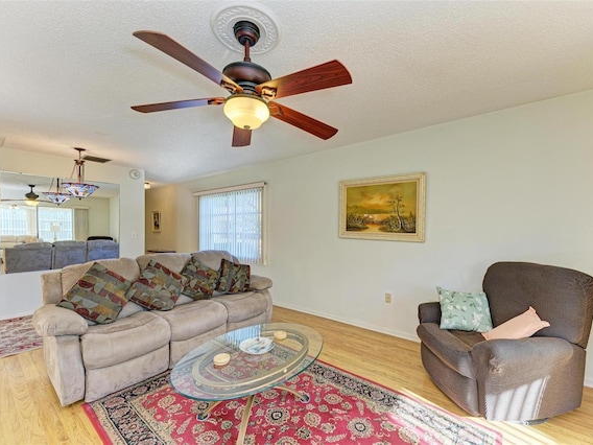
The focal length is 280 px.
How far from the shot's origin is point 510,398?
5.88 ft

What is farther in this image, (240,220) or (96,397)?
(240,220)

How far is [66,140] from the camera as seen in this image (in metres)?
3.53

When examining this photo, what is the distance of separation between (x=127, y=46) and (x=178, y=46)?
0.78 m

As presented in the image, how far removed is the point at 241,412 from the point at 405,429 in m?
1.11

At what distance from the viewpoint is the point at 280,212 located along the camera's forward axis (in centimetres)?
463

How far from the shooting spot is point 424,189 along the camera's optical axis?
313 centimetres

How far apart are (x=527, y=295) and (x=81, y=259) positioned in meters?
5.76

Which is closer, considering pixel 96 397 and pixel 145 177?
pixel 96 397

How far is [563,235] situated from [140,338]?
3.67 m

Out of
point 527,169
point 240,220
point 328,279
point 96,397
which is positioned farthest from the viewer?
point 240,220

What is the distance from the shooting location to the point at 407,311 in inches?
128

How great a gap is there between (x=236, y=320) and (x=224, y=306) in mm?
212

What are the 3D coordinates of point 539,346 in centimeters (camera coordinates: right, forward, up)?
(157, 178, -80)

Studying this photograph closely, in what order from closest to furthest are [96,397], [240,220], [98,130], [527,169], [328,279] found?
[96,397] → [527,169] → [98,130] → [328,279] → [240,220]

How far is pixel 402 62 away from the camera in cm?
185

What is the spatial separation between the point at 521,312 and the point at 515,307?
6 centimetres

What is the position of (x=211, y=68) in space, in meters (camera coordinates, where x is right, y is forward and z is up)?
(-0.42, 1.37, 0.76)

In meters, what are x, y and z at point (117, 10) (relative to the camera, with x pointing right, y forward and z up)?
(-0.91, 1.42, 1.08)

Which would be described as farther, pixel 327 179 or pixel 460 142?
pixel 327 179

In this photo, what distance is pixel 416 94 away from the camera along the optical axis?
7.61 ft

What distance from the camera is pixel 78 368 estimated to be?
6.60 feet

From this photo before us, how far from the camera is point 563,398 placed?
1835mm
